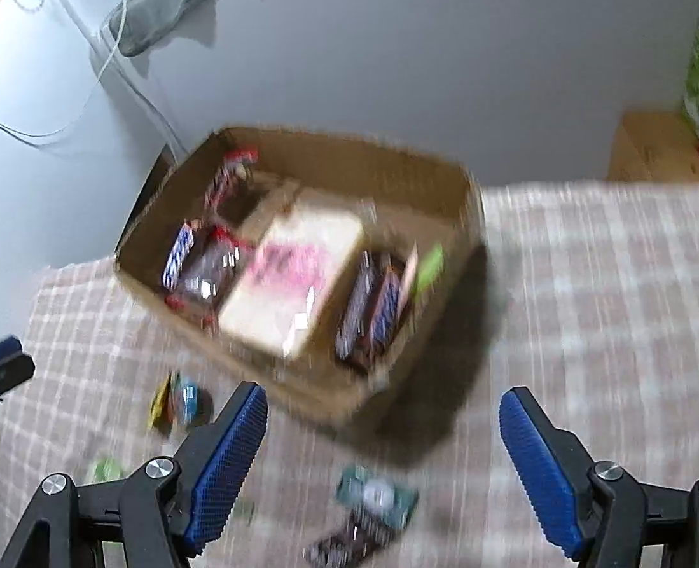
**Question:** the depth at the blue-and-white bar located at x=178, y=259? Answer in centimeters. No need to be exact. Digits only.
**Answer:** 31

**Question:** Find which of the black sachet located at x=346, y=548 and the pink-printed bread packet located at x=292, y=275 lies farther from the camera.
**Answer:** pink-printed bread packet

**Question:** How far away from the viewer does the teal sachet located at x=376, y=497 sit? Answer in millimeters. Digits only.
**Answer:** 201

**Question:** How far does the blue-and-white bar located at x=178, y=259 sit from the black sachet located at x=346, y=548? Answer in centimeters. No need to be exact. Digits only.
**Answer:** 26

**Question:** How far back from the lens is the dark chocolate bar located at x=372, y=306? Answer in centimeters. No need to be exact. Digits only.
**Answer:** 22

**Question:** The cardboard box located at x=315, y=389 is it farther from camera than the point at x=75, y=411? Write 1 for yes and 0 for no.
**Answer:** 0

